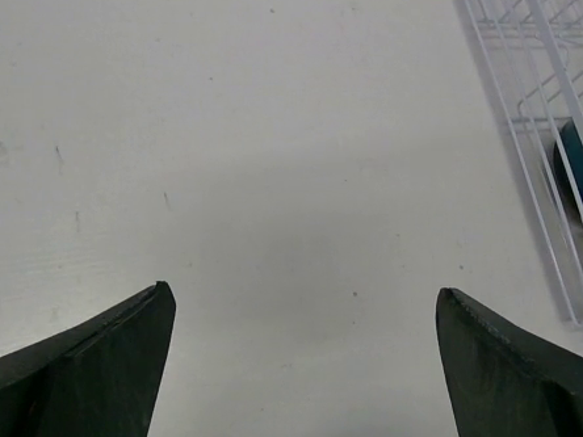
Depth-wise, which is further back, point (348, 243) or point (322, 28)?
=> Point (322, 28).
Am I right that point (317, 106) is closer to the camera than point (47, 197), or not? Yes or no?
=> No.
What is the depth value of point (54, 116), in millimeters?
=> About 405 mm.
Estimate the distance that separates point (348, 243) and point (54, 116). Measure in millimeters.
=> About 248 mm.
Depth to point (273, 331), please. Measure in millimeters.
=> About 381 mm.
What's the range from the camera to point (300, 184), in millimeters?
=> About 425 mm.
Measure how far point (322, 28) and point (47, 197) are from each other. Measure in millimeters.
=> About 281 mm.
